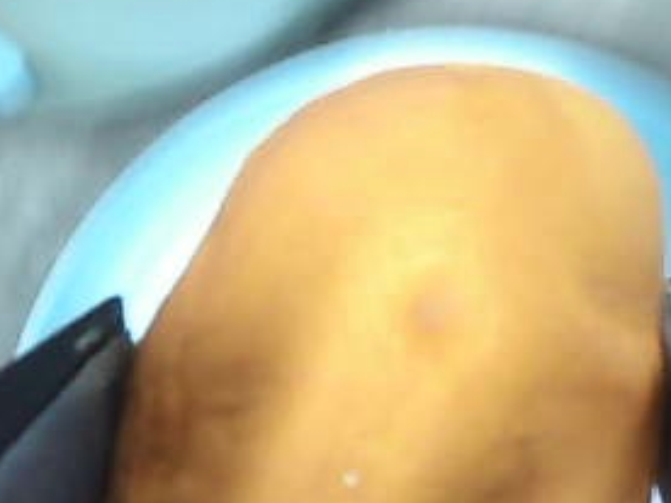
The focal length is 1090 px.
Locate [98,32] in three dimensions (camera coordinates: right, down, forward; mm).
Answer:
(-46, -42, 209)

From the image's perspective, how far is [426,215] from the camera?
10.6cm

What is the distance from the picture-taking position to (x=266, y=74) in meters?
0.26

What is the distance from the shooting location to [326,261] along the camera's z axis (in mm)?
105

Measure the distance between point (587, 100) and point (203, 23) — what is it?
118 millimetres

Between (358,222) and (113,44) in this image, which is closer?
(358,222)

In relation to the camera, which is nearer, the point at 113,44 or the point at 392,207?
the point at 392,207

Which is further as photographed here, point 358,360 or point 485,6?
point 485,6

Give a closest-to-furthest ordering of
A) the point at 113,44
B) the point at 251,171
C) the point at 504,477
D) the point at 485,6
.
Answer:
the point at 504,477 < the point at 251,171 < the point at 113,44 < the point at 485,6

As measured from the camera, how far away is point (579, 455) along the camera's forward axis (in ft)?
0.34

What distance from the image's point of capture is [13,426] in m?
0.10

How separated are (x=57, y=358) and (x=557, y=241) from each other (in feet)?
0.17

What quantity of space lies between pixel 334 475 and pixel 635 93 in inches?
7.18

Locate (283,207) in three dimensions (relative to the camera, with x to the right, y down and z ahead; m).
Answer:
(-0.005, -0.004, 0.112)

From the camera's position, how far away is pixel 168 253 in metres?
0.27

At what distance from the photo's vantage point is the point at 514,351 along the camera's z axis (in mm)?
102

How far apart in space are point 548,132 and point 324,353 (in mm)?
36

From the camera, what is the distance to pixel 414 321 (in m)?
0.10

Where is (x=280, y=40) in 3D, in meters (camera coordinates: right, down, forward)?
(-0.014, -0.053, 0.270)

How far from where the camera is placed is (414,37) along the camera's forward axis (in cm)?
25.8

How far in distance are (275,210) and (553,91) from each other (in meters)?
0.04

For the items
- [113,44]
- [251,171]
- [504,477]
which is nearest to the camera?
[504,477]

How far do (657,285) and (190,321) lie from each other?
52mm
